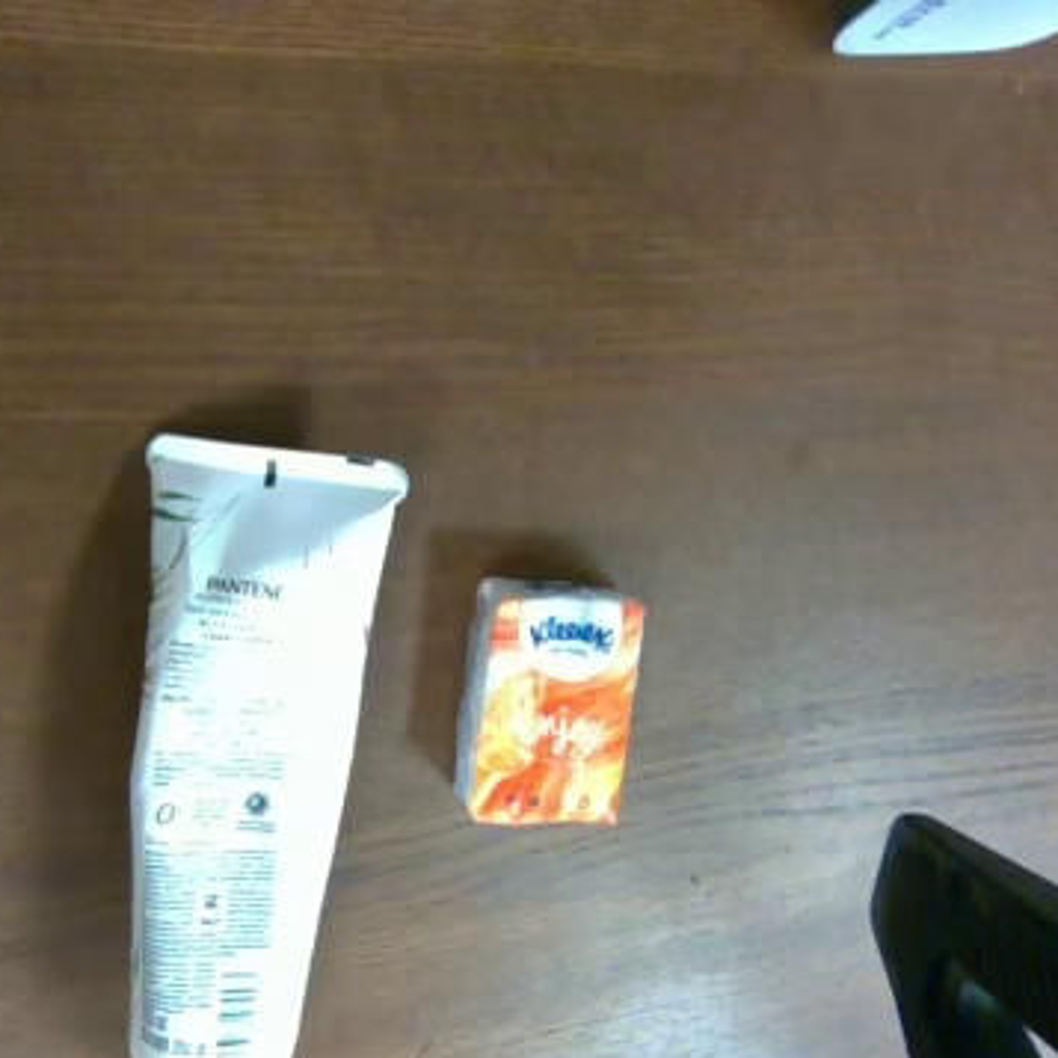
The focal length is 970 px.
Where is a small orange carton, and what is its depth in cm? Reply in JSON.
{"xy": [555, 632], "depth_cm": 29.9}
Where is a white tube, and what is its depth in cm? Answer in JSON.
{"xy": [271, 520], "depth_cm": 26.8}
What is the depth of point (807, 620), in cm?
35.3
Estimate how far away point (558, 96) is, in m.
0.295
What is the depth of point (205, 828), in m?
0.271
